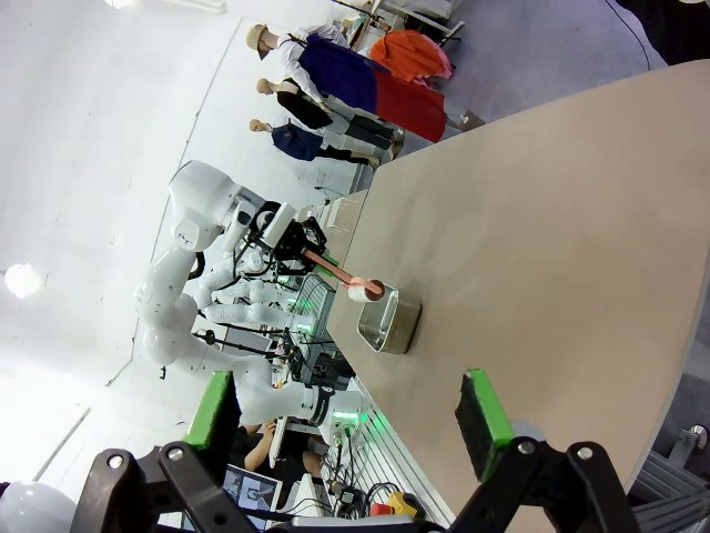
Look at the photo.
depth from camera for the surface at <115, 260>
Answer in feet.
14.1 feet.
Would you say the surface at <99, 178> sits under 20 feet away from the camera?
Yes.
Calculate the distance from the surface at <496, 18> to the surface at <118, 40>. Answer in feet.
14.3 feet.
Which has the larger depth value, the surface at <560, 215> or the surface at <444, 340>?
The surface at <444, 340>.
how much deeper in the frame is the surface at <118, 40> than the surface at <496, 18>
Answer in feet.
3.1 feet.
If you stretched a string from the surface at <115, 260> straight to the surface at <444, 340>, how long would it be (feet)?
15.7 feet.
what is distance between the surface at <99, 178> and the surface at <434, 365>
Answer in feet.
16.1 feet.
